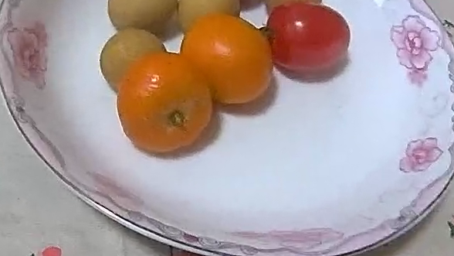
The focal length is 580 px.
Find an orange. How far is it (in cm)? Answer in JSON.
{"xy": [224, 46], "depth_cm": 20.5}
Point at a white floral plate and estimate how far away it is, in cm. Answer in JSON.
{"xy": [343, 161], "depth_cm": 22.3}
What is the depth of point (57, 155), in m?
0.17
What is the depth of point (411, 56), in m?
0.24
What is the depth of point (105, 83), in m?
0.22
